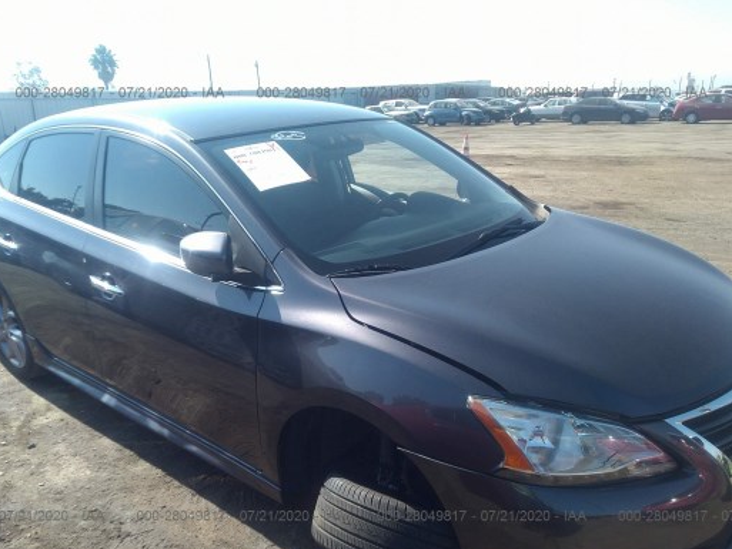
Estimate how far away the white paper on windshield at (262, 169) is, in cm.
293.8
